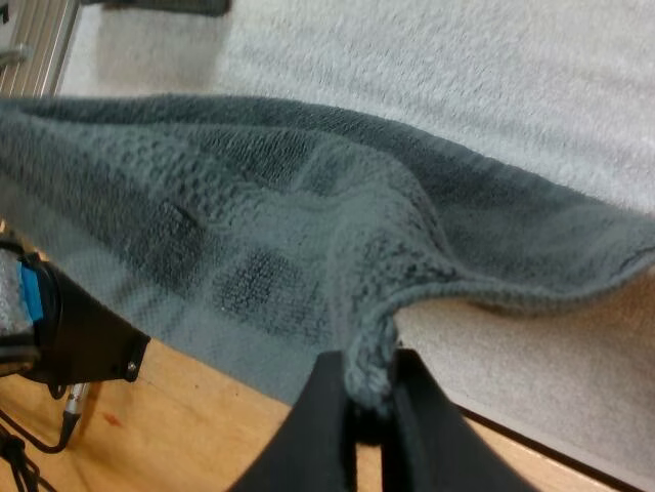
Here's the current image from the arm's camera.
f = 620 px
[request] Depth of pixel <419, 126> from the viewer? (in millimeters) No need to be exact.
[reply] Roughly 366 millimetres.
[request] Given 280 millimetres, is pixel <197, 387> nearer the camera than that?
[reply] no
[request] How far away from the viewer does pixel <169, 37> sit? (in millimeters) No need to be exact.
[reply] 474 millimetres.
